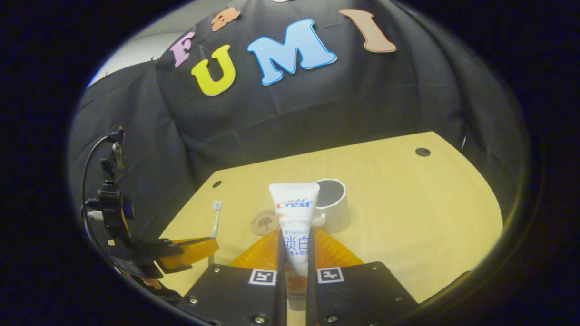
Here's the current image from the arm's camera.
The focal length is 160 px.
What depth would a depth sensor at the camera report for point <172, 158>, in centimeters? Tell me briefly.
Answer:
Somewhere near 88.3 centimetres.
Which is farther from the spot the photo was taken from, point <294, 106> or point <400, 210>? Tell me briefly.
Answer:
That's point <294, 106>.
Is point <390, 100> or is point <305, 135> the farther one from the camera? Tell me briefly.
Answer:
That would be point <305, 135>.
please estimate depth for point <195, 202>
Answer in centimeters. Tell me briefly.
Answer:
Estimated at 57.6 centimetres.
What's the camera's distance to point <267, 58>, in centimeters? Tell me briefly.
Answer:
53.9 centimetres, roughly.
